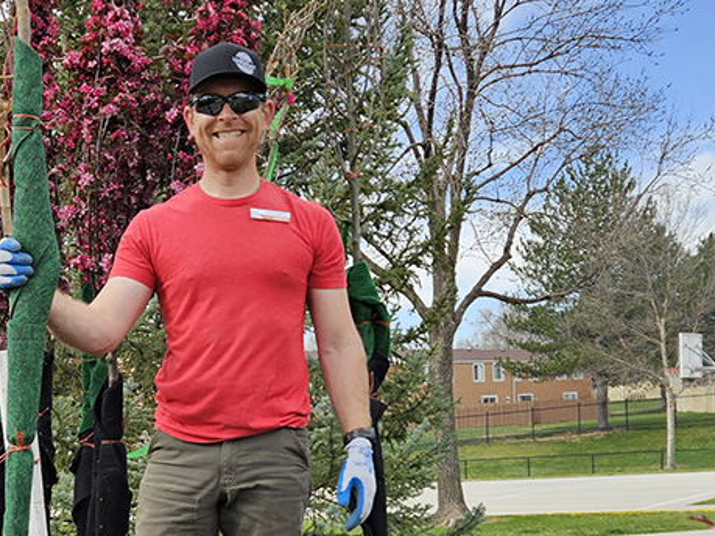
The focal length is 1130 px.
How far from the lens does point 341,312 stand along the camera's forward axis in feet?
9.14

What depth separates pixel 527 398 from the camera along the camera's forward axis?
206 ft

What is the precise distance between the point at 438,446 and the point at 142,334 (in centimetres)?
173

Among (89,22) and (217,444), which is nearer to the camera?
(217,444)

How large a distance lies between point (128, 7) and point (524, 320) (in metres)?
29.7

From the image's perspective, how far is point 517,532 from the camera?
1484 centimetres

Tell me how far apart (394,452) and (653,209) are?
58.0 ft

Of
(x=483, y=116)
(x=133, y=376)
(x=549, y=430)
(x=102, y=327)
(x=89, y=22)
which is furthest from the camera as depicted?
(x=549, y=430)

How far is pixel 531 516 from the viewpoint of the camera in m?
17.1

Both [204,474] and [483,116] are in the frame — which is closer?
[204,474]

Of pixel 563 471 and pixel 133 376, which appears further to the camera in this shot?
pixel 563 471

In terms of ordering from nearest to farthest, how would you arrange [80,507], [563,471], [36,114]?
1. [36,114]
2. [80,507]
3. [563,471]

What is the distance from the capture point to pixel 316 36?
6.82 m

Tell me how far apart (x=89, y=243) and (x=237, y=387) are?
220 centimetres

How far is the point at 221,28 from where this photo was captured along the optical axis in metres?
4.81

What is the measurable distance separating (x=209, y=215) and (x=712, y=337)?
42734mm

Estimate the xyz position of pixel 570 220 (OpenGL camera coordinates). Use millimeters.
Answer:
(3391, 761, -18439)

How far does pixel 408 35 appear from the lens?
6.67 m

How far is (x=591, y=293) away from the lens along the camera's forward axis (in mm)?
26345

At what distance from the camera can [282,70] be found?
194 inches

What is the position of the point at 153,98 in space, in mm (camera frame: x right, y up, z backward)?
(-855, 710, -4670)

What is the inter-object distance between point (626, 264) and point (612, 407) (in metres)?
32.0

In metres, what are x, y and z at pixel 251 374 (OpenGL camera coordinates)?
(-0.24, -0.24, -2.54)
